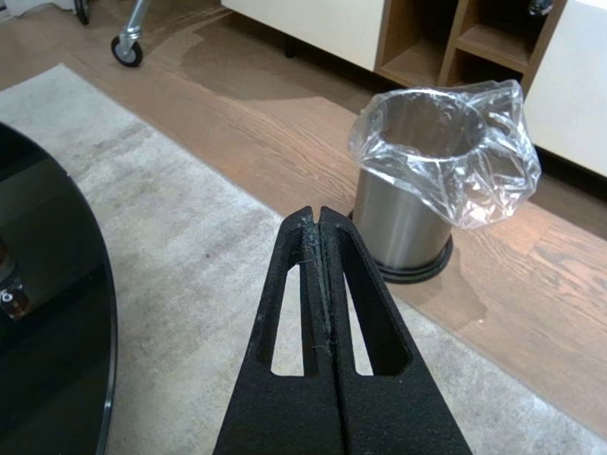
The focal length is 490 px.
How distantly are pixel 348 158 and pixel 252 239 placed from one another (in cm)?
36.5

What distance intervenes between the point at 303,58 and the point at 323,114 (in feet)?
1.02

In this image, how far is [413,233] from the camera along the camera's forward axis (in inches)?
36.83

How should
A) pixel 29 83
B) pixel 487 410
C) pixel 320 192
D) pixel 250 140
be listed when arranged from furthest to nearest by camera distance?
pixel 29 83 → pixel 250 140 → pixel 320 192 → pixel 487 410

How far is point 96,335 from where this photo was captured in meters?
0.41

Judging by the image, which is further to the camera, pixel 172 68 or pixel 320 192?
pixel 172 68

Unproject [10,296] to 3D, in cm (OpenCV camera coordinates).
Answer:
(-29.0, 6.8, 45.9)

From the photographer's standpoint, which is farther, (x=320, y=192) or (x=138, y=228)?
(x=320, y=192)

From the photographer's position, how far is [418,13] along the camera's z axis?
1.29m

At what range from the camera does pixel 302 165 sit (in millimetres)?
1257

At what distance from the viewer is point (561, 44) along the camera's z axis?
0.98m

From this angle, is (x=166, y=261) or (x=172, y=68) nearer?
(x=166, y=261)

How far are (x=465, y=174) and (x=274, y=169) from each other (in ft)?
1.84

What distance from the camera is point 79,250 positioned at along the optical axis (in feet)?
1.57

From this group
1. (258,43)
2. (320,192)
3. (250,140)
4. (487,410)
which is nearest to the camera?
(487,410)

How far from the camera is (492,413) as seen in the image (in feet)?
2.72

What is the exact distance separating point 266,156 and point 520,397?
800 mm

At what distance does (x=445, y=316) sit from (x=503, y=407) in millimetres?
194

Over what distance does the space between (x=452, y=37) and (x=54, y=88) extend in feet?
3.78

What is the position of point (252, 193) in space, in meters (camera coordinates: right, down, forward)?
(-0.128, -0.080, 1.184)

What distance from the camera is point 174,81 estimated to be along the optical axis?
152.1cm

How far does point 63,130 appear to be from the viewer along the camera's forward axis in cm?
133.0

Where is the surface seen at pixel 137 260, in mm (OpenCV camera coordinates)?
(-360, 71, 1028)
